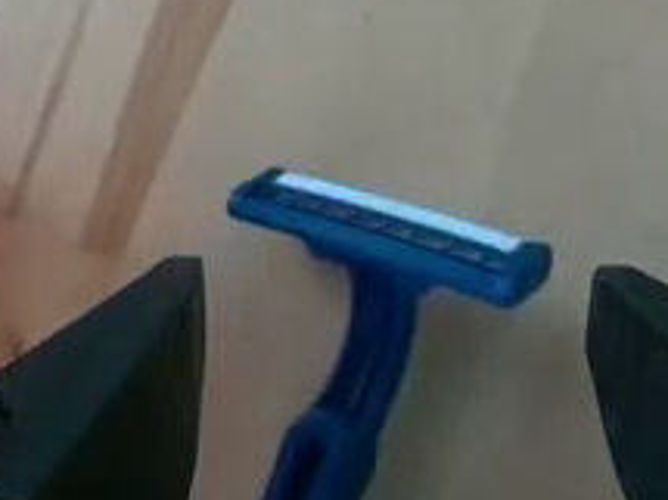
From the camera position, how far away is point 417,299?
13.3 centimetres

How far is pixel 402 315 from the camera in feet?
0.432

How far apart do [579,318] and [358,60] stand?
47mm

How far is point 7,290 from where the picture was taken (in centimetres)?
14.5

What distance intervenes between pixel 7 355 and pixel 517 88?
8.1 cm

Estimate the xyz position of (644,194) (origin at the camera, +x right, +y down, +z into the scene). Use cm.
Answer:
(4.1, -0.8, 13.4)

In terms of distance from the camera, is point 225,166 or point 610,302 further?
point 225,166

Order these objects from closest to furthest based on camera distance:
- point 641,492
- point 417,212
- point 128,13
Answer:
point 641,492 < point 417,212 < point 128,13

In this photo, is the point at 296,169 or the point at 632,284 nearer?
the point at 632,284

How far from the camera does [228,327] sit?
0.138 metres

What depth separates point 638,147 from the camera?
5.35 inches

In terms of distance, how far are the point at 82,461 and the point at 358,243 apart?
0.061 meters

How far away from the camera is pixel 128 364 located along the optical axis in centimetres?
7.9

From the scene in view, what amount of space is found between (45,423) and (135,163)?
0.080 metres

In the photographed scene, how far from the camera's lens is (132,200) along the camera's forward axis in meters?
0.145

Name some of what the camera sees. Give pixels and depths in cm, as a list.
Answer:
- blue razor (349, 399): 13.0 cm

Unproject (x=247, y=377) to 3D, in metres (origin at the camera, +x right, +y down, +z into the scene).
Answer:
(-0.012, 0.017, 0.136)

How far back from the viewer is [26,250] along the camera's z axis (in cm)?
14.5
